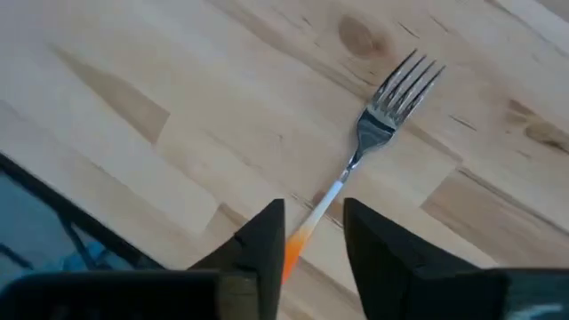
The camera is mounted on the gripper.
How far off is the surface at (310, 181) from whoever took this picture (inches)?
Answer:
8.5
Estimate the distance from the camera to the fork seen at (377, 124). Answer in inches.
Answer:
7.6
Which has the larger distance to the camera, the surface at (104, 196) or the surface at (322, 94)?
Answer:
surface at (104, 196)
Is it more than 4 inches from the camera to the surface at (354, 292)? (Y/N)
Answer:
Y
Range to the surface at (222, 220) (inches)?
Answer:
9.5
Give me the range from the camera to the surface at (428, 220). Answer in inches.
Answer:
8.1
